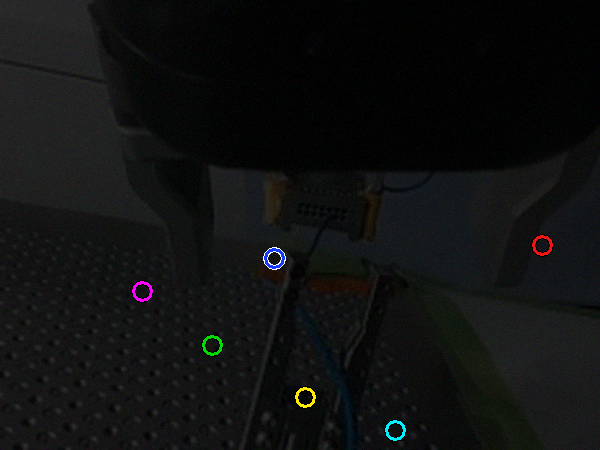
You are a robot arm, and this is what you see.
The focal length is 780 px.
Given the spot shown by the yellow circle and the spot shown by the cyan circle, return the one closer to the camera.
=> The spot shown by the yellow circle
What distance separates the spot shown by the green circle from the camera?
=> 19.7 inches
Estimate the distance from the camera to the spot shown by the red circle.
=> 32.8 inches
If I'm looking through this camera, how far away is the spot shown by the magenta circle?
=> 21.9 inches
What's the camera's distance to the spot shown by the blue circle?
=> 26.4 inches
